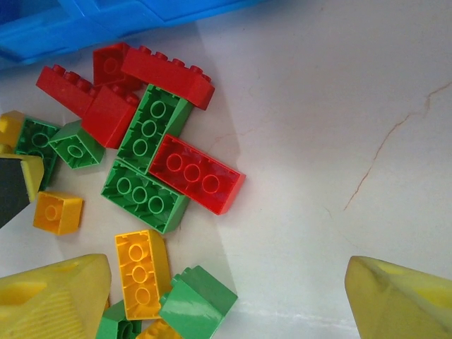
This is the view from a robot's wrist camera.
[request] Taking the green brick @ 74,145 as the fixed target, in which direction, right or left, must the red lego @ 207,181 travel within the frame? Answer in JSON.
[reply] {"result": "left"}
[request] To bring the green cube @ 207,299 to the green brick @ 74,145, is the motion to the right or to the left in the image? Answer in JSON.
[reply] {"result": "left"}
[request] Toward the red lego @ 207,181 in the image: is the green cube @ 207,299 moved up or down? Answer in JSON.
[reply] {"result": "up"}
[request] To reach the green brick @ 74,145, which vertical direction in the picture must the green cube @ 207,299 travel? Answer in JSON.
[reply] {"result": "up"}
